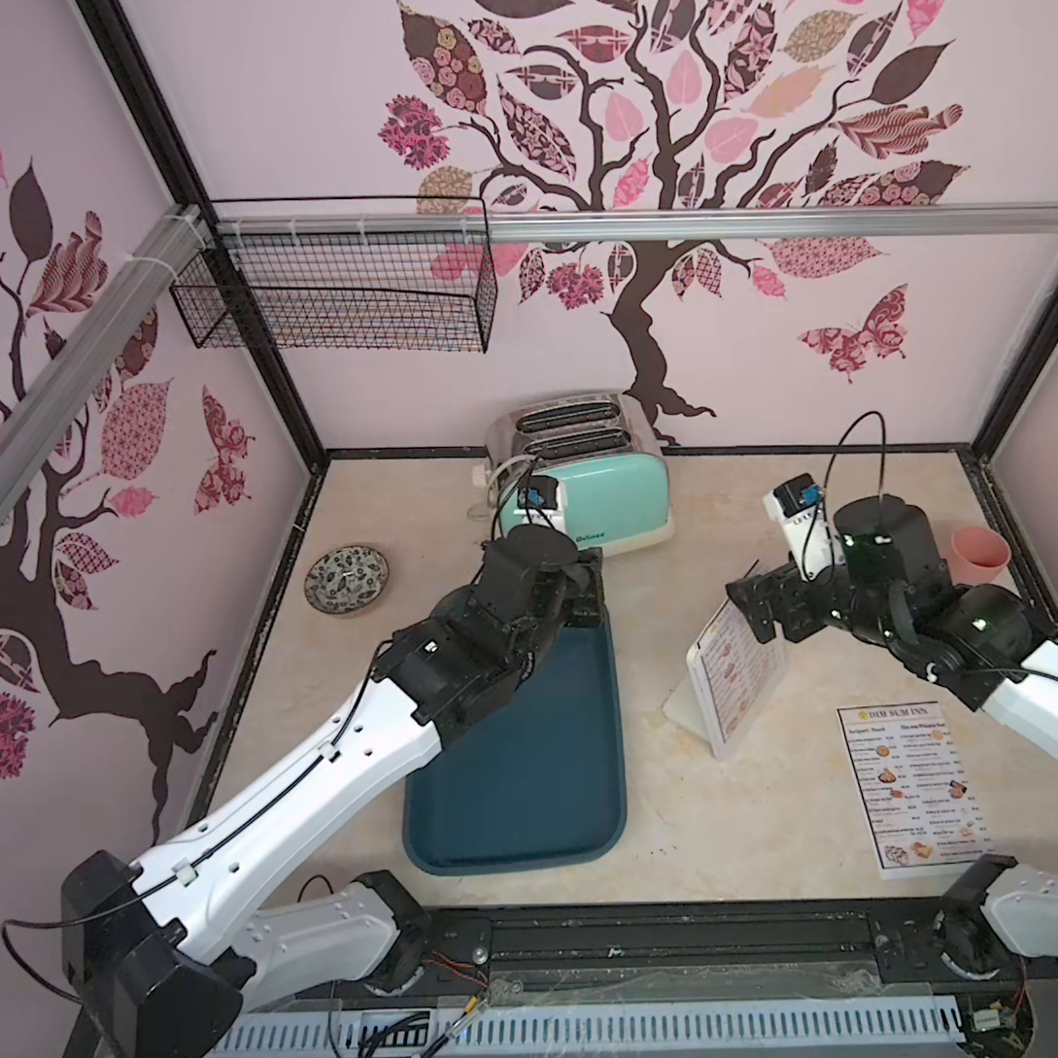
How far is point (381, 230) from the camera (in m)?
0.921
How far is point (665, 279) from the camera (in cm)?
104.1
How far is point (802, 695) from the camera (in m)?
0.944
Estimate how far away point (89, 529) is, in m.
0.742
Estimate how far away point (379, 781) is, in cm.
47.1
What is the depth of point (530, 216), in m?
0.950
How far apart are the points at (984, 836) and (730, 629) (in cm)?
39.6
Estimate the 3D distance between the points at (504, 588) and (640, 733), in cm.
47.3
